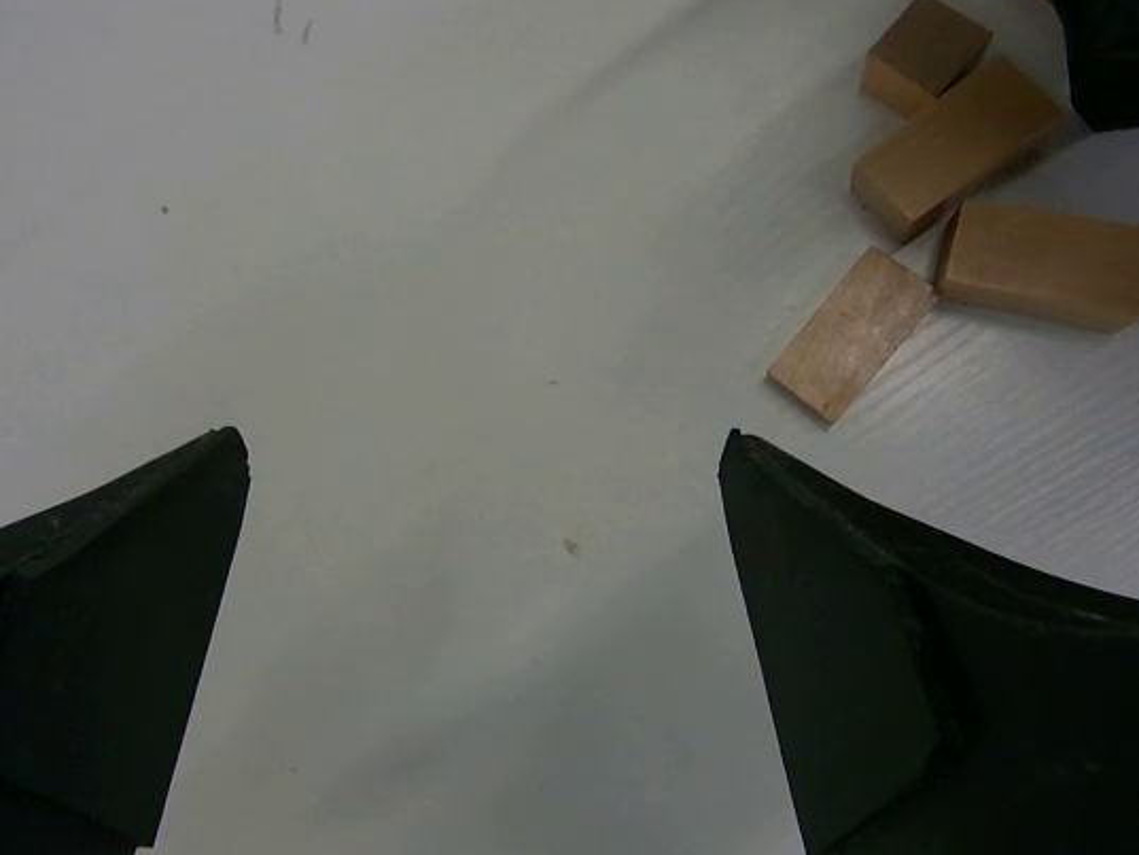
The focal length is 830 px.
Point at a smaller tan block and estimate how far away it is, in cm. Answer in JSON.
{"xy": [936, 43], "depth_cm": 24.0}
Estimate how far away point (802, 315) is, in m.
0.263
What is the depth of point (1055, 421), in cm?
23.7
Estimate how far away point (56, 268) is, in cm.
36.2
